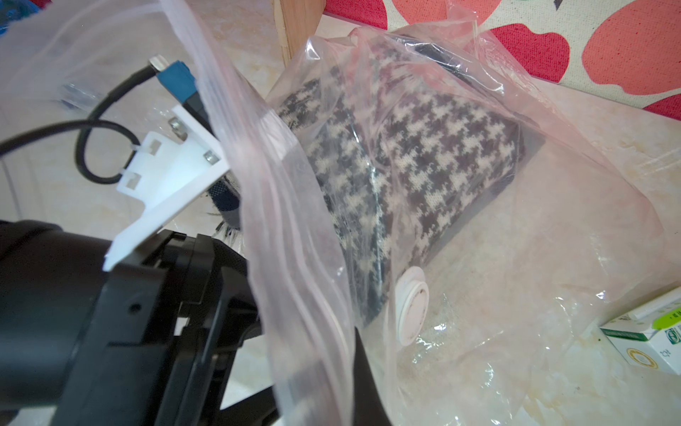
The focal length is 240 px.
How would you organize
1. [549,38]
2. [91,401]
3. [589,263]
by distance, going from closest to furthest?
[91,401]
[589,263]
[549,38]

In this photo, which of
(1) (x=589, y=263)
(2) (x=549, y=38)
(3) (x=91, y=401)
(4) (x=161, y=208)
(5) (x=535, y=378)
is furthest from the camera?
(2) (x=549, y=38)

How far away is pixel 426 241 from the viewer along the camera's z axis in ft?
0.644

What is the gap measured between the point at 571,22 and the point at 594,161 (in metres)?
0.208

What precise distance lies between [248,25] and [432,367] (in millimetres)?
582

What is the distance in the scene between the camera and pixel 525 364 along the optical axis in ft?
0.906

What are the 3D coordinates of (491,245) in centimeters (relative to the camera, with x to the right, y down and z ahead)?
(20.2, 4.7, 31.9)

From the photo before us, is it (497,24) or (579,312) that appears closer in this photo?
(579,312)

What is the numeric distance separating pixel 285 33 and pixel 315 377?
375 mm

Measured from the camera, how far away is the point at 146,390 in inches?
2.82

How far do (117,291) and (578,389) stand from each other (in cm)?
42.7

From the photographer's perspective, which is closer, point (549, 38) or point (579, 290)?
point (579, 290)

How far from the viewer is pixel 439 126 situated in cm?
21.6

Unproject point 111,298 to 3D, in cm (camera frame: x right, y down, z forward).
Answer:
(-6.9, 2.5, 7.2)

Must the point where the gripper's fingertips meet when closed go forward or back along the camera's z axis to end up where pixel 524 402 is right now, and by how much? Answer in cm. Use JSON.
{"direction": "forward", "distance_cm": 16.9}

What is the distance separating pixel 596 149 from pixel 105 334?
584mm

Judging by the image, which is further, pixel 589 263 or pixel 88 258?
pixel 589 263

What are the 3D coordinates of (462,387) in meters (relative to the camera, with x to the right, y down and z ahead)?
(0.137, 0.188, 0.267)

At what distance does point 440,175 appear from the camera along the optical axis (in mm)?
201

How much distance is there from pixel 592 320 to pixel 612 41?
402mm

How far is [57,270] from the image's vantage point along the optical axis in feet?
0.242

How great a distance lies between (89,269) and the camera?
0.255 ft

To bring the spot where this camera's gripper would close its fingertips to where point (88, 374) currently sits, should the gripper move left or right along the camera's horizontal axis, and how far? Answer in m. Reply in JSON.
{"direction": "left", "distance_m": 0.071}

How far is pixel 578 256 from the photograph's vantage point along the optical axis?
323mm

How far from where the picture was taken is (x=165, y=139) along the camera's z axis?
0.351 ft

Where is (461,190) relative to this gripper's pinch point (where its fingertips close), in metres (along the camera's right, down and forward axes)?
(0.107, -0.065, 0.117)

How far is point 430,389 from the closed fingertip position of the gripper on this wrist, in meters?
0.241
